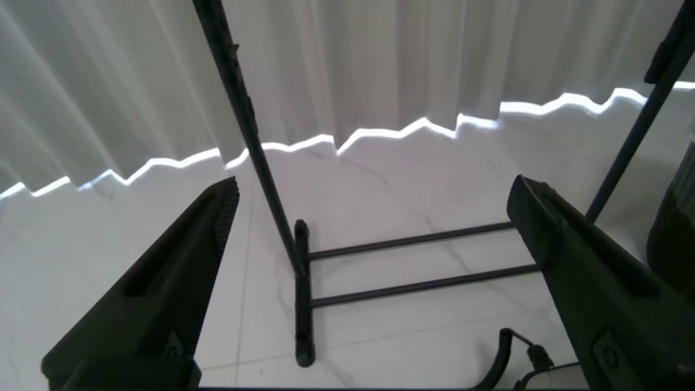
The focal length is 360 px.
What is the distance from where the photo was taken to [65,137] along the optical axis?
117.6cm

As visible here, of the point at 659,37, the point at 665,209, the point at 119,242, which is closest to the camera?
the point at 665,209

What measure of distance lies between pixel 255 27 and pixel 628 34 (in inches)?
49.01

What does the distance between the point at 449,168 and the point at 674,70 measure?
0.64 m

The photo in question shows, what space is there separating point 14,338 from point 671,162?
191.6cm

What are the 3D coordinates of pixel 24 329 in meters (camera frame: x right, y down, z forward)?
(-0.820, 0.338, 0.869)

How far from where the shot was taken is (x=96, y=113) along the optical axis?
3.766ft

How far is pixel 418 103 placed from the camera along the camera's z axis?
4.265ft

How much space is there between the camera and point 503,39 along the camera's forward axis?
1.14 metres

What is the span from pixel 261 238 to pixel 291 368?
401 mm

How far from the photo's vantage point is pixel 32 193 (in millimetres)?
1277

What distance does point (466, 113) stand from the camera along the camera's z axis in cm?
133.2

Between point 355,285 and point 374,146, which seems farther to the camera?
point 374,146

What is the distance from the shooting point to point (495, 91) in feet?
4.12

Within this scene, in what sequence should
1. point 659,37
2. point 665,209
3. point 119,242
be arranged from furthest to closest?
point 659,37 > point 119,242 > point 665,209

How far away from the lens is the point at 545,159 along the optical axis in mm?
1160

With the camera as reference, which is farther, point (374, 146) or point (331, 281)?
point (374, 146)

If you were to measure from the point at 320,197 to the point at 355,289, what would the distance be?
0.36m

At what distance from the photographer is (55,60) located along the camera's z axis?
3.362 ft

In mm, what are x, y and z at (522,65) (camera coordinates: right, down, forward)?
(630, -471, 1243)

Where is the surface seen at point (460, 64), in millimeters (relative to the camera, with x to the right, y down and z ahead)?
(385, -448, 1177)

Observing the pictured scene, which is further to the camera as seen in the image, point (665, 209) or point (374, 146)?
point (374, 146)

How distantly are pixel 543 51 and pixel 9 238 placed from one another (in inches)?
75.21
